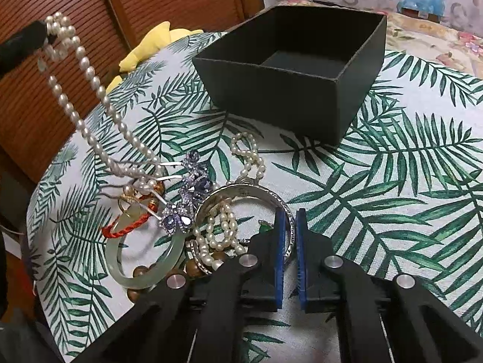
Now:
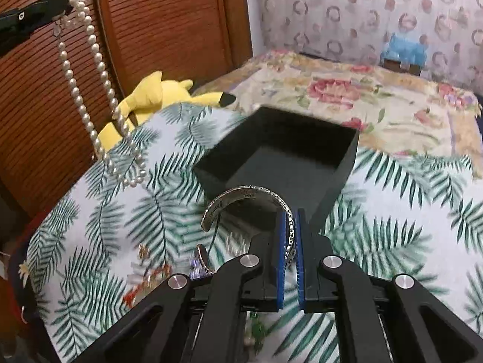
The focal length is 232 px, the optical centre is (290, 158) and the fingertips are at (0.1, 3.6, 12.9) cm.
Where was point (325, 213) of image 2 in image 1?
[355, 105]
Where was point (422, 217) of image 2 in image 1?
[469, 117]
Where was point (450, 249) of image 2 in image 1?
out of view
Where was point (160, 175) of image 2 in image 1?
[163, 95]
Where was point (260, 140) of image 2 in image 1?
[274, 43]
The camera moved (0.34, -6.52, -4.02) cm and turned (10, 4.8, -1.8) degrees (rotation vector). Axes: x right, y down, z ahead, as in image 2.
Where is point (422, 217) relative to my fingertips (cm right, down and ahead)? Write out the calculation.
Same point in image 1: (469, 117)
Lens distortion: too large to triangulate
Depth by eye ≈ 21.3 cm
Right of the camera ≈ 14.1 cm
Down from the camera ≈ 6.3 cm
From the fingertips = (right, down, depth) - fingertips = (14.1, 6.3, 21.3) - (0.1, 3.6, 12.9) = (14.0, 2.7, 8.4) cm
Would the fingertips close on that exact spot? no
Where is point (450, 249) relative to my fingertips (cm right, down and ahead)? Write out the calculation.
Same point in image 1: out of view, so can't triangulate
Depth by eye ≈ 18.0 cm
Right of the camera ≈ 16.2 cm
Down from the camera ≈ 9.2 cm
From the fingertips = (right, down, depth) - fingertips = (16.2, 9.2, 18.0) - (0.1, 3.6, 12.9) = (16.1, 5.6, 5.1) cm
Would the fingertips close on that exact spot? no
